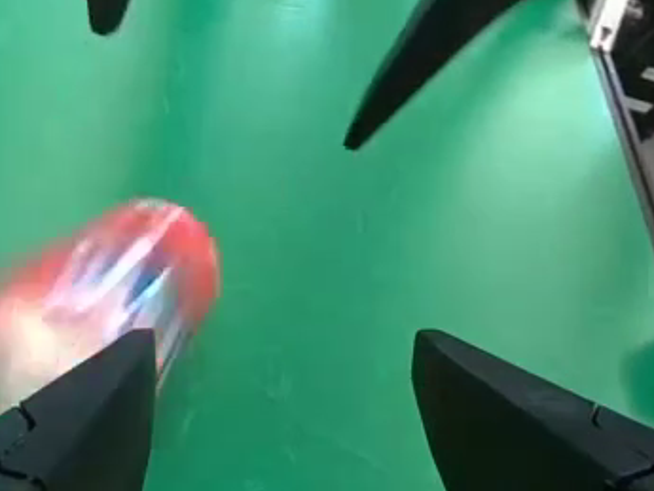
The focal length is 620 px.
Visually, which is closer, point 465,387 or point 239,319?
point 465,387

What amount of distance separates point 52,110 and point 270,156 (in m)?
0.133

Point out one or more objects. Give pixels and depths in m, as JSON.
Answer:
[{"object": "can", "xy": [91, 300], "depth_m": 0.178}]

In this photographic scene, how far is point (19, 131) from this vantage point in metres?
0.321

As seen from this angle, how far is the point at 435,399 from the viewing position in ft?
0.330

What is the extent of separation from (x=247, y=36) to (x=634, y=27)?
1.522 ft

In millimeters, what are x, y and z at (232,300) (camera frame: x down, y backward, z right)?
(29, -318, -51)

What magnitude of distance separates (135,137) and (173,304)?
7.12 inches

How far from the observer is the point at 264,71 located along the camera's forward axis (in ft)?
1.388

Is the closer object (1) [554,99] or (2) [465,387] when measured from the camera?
(2) [465,387]

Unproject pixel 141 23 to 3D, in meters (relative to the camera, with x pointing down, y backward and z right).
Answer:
(-0.151, -0.404, -0.127)

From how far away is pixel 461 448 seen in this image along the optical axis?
9.3 cm

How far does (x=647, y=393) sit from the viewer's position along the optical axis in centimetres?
39.7

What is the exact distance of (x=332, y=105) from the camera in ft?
1.410

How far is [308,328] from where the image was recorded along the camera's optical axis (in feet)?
1.073

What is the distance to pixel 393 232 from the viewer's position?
0.388m

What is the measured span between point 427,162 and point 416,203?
42mm
